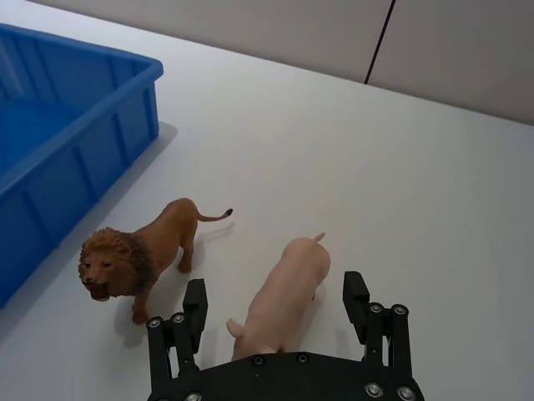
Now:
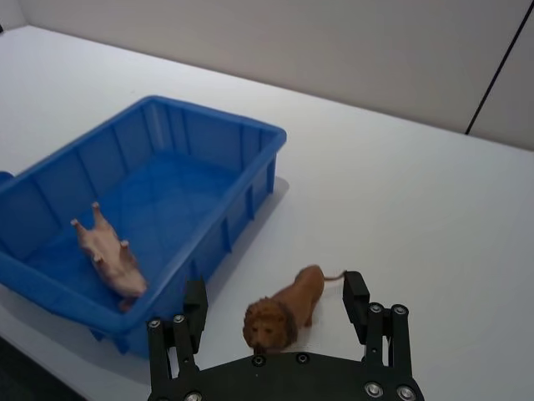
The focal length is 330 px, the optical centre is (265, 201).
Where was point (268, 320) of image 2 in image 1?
[104, 252]
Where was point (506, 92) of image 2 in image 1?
[396, 39]
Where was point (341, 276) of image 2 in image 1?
[228, 218]
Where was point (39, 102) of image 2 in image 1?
out of view
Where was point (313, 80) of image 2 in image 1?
[210, 29]
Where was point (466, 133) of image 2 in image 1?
[365, 82]
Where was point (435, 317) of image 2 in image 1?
[326, 250]
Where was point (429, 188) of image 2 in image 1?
[326, 131]
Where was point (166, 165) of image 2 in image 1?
[24, 113]
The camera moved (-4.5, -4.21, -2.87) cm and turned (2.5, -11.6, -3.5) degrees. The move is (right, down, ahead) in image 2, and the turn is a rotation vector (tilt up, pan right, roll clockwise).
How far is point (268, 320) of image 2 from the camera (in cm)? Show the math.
Same point in image 1: (104, 252)
Lens distortion: small
With the camera's turn undone = (104, 252) rotated by (-2.5, 11.6, 3.5) degrees = (176, 255)
Parallax in x = 176 − 268 = -92 px
Pixels from centre = 176 − 265 = -89 px
Depth = (focal length × move right − pixels from centre × move ahead) ÷ parallax = (330 × (-4.5) − (-89) × (-2.87)) ÷ (-92) = (-1485 − 255.43) ÷ (-92) = -1740.43 ÷ (-92) = 18.9 cm
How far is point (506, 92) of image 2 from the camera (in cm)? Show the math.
Same point in image 1: (396, 39)
Lens distortion: small
With the camera's turn undone = (396, 39) rotated by (-2.5, 11.6, 3.5) degrees = (488, 51)
Parallax in y = 51 − 92 = -41 px
Pixels from centre = 51 − 201 = -150 px
Depth = (focal length × move down − pixels from centre × move ahead) ÷ parallax = (330 × (-4.21) − (-150) × (-2.87)) ÷ (-41) = (-1389.3 − 430.5) ÷ (-41) = -1819.8 ÷ (-41) = 44.4 cm
